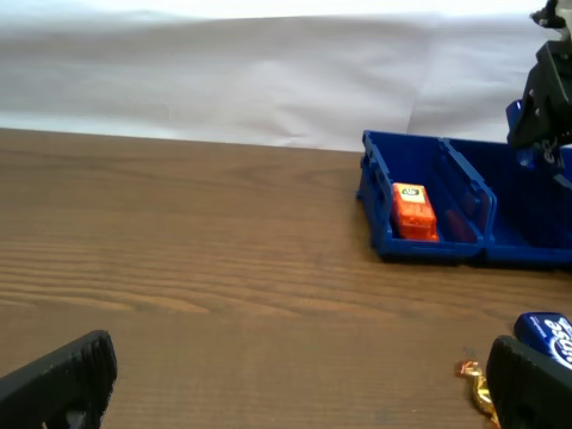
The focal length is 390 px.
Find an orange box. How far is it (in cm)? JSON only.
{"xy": [414, 215], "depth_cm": 39.3}
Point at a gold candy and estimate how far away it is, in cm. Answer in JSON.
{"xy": [470, 368], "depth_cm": 28.8}
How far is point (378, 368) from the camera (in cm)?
28.8
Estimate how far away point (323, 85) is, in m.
0.57
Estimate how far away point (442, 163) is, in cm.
45.3
